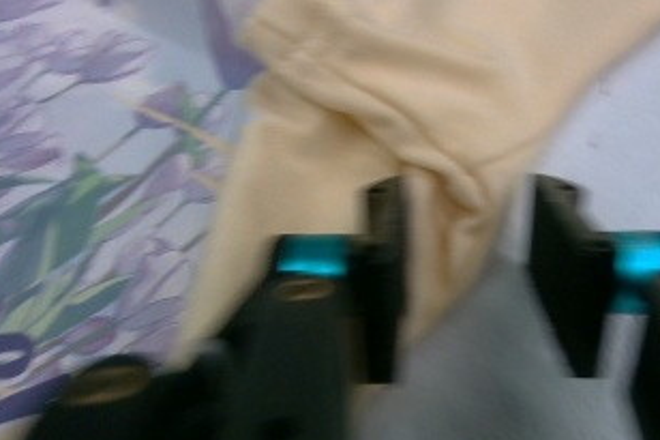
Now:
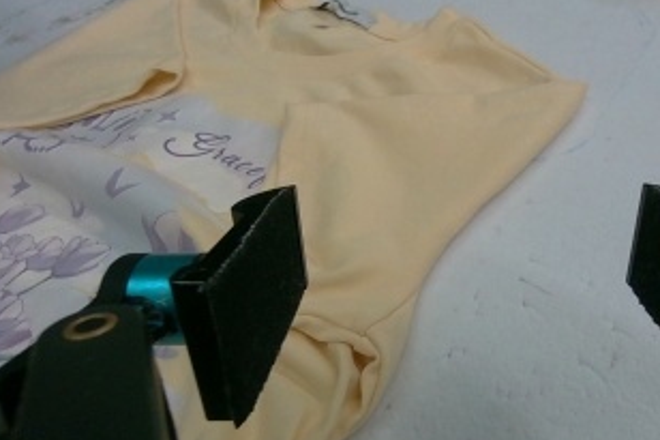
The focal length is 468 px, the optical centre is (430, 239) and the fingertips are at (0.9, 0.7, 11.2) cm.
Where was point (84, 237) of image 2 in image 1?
[117, 31]
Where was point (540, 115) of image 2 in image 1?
out of view
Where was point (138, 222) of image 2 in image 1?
[191, 3]
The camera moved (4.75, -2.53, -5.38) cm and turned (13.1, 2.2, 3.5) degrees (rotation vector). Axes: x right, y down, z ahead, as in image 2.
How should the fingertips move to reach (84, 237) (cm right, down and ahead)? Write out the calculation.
Same point in image 1: (117, 31)
Lens distortion: small
Corrected for the turn = (117, 31) rotated by (-13.1, -2.2, -3.5) degrees = (104, 164)
Disparity in y = 164 - 237 = -73 px
Pixels from centre = 164 - 239 = -75 px
Depth = (focal length × move down - pixels from centre × move ahead) / disparity = (468 × (-2.53) - (-75) × (-5.38)) / (-73) = (-1184.04 - 403.5) / (-73) = -1587.54 / (-73) = 21.7 cm
Right of the camera = (x - centre x) × depth / focal length = (84 - 430) × 21.7 / 468 = -16.0 cm
Down from the camera = (y - centre y) × depth / focal length = (237 - 239) × 21.7 / 468 = -0.1 cm
From the fingertips = (right, down, depth) - fingertips = (-16.0, -0.1, 21.7) - (0.9, 0.7, 11.2) = (-16.9, -0.8, 10.5) cm
If I closed now, would that point be between the fingertips? no
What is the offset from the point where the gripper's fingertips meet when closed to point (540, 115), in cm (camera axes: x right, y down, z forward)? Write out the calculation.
Same point in image 1: out of view, so can't triangulate
Depth ≈ 23.9 cm
Right of the camera = (x - centre x) × depth / focal length = (540 - 430) × 23.9 / 468 = 5.6 cm
Down from the camera = (y - centre y) × depth / focal length = (115 - 239) × 23.9 / 468 = -6.3 cm
From the fingertips = (right, down, depth) - fingertips = (5.6, -6.3, 23.9) - (0.9, 0.7, 11.2) = (4.7, -7.0, 12.7) cm
If I closed now, would that point be between the fingertips? no
